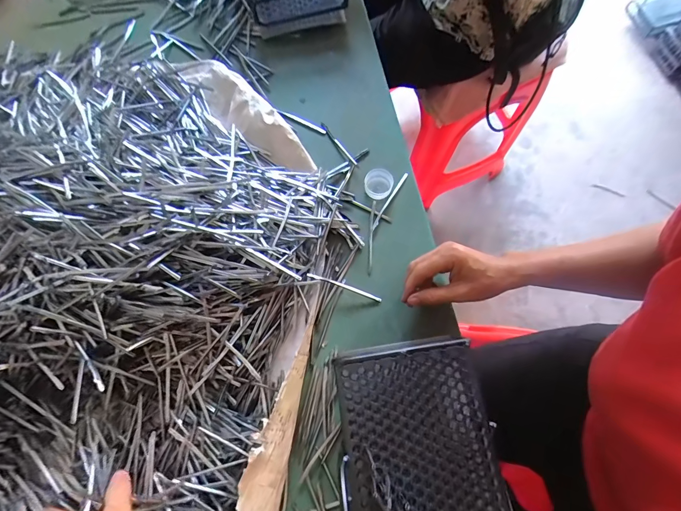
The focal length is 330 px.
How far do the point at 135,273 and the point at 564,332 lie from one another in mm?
571

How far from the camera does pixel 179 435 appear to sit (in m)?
0.369

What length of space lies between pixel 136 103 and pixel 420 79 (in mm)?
562

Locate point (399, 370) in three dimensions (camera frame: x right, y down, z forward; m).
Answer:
(0.060, 0.118, 0.344)

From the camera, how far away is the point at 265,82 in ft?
1.791

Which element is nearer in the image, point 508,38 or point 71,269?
point 71,269

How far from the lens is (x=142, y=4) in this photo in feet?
1.998

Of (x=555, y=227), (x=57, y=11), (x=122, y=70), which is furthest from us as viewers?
(x=555, y=227)

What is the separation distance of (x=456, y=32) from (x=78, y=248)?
69.7 centimetres

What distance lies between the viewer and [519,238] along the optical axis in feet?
3.805

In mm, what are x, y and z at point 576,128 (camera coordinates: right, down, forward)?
(871, -469, 1233)

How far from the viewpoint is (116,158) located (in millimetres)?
430

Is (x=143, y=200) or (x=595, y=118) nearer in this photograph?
(x=143, y=200)

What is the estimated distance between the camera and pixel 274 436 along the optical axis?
0.372m

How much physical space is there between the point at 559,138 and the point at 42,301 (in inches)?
58.92

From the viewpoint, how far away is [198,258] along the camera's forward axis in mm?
390

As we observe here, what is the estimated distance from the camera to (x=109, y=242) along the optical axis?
36.6 cm

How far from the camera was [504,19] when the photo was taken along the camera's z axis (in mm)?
579

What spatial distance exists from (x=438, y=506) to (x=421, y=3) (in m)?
0.786

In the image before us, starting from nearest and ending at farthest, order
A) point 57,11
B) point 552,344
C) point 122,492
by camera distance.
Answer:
point 122,492, point 552,344, point 57,11

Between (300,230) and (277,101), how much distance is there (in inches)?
9.68

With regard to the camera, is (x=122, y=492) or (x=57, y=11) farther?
(x=57, y=11)

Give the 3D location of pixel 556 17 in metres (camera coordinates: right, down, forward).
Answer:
(0.397, -0.438, 0.615)
